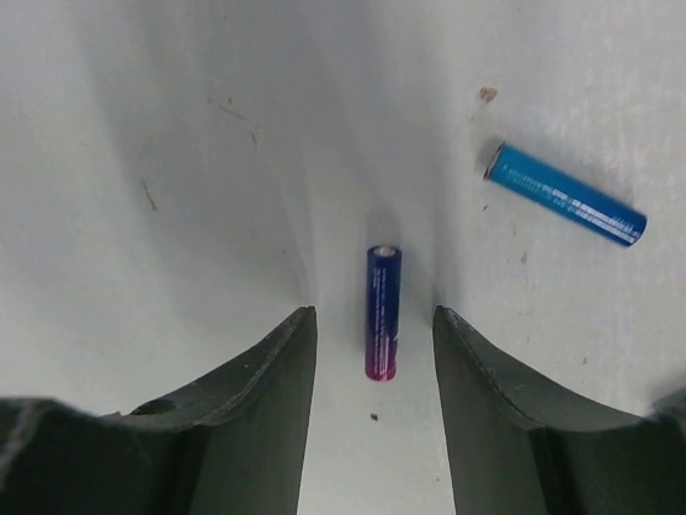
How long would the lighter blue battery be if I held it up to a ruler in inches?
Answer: It comes to about 1.7 inches.
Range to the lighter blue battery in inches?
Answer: I'd say 4.9 inches.
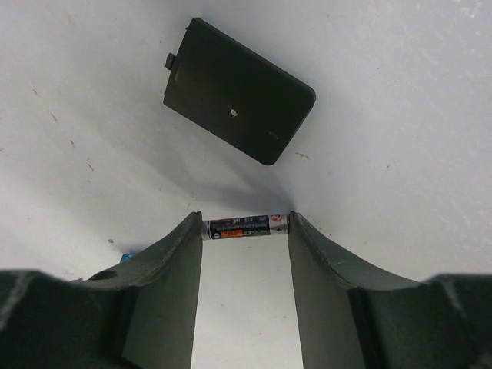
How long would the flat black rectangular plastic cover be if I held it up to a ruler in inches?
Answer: It comes to about 2.4 inches.
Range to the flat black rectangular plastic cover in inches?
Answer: I'd say 4.7 inches.
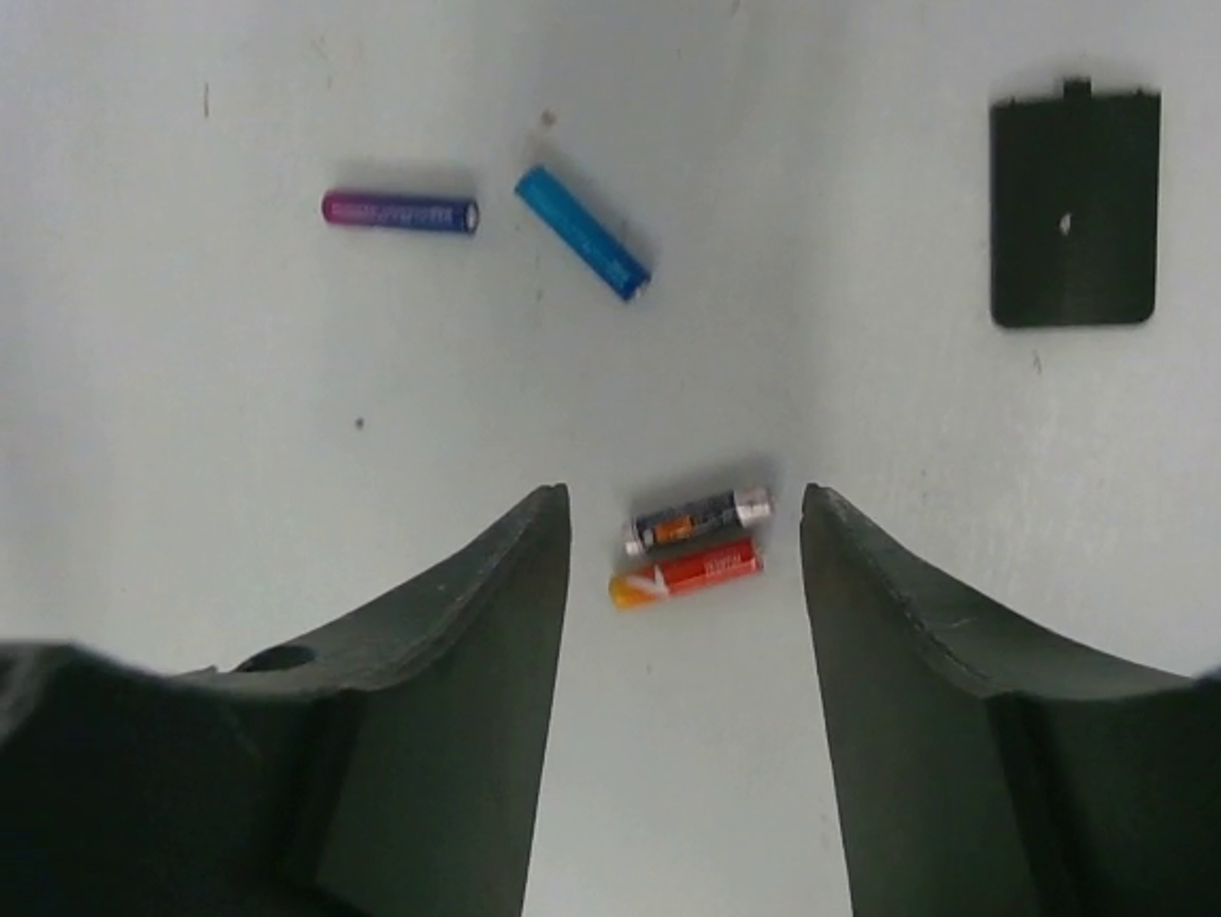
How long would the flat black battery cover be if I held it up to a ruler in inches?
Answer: It comes to about 2.3 inches.
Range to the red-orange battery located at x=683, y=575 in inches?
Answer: I'd say 8.9 inches.
